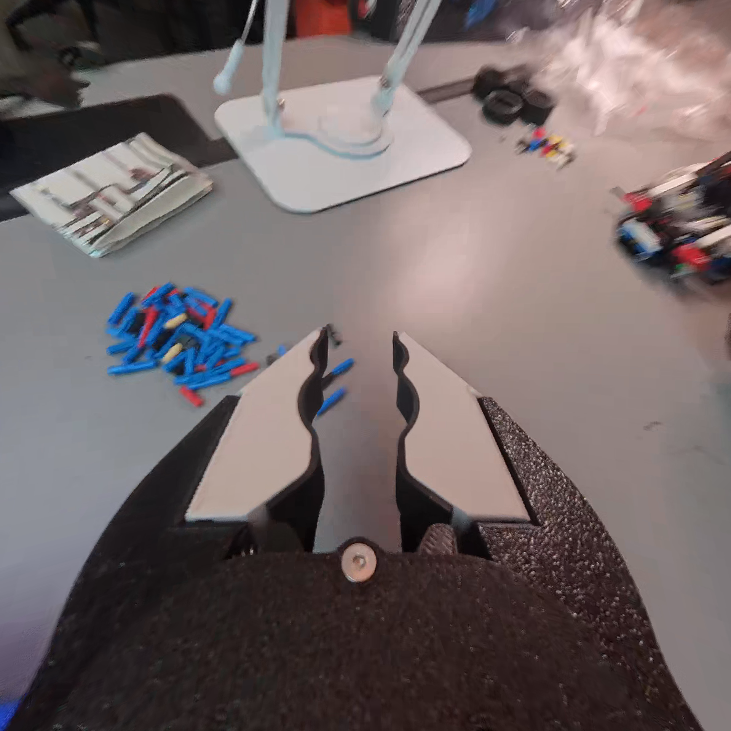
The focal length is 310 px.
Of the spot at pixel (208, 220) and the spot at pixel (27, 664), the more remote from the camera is the spot at pixel (208, 220).
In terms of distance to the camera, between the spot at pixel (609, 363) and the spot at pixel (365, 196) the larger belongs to the spot at pixel (365, 196).
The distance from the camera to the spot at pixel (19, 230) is 8.4 in.
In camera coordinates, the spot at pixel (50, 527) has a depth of 5.8 in.
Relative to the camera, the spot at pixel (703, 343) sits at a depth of 10.5 in.
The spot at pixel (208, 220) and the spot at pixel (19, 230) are 4.8 in apart.
